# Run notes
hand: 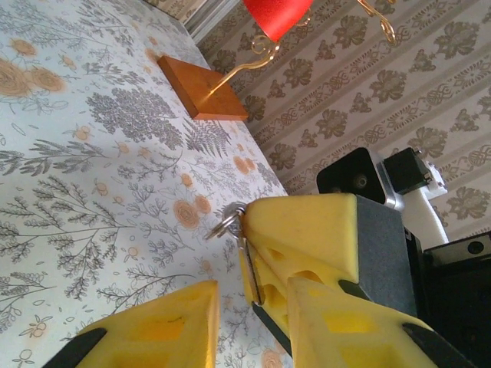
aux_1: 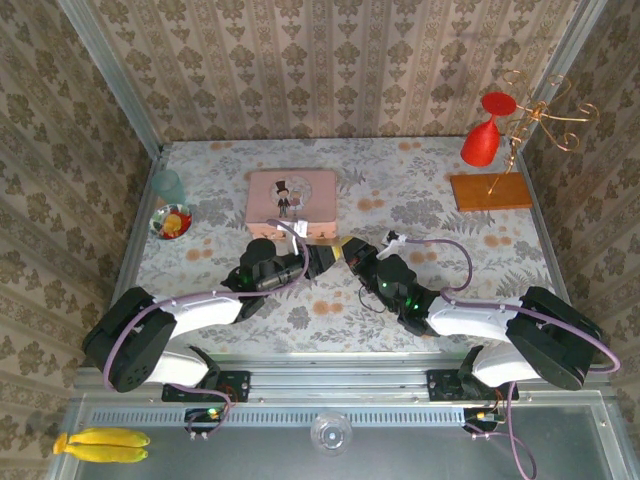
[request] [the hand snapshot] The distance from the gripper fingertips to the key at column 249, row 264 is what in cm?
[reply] Around 1.1 cm
